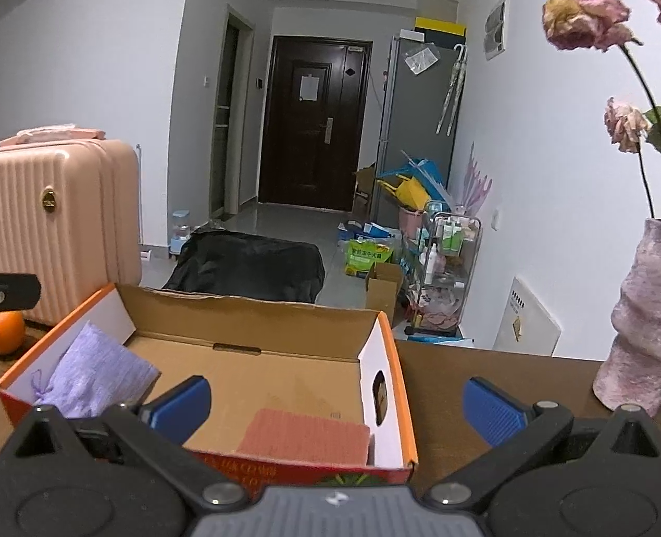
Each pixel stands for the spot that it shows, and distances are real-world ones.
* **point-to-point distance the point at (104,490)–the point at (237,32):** 4.18 metres
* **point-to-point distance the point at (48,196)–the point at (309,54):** 4.41 metres
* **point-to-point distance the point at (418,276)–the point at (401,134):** 1.19 metres
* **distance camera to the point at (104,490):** 0.05 metres
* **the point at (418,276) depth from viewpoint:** 2.03 metres
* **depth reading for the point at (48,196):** 0.34 metres
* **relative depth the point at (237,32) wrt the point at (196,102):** 0.65 metres
